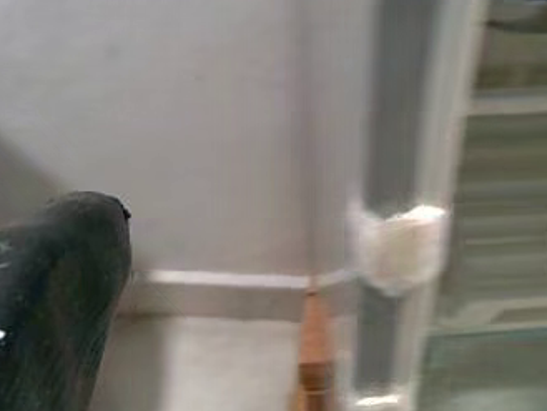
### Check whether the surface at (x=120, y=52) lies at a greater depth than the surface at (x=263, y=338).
No

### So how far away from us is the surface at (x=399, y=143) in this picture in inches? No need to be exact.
9in

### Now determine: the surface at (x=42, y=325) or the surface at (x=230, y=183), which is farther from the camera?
The surface at (x=230, y=183)

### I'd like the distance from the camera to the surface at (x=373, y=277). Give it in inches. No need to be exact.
11in

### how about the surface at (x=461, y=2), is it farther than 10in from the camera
No

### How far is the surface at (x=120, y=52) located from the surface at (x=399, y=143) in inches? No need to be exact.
23in

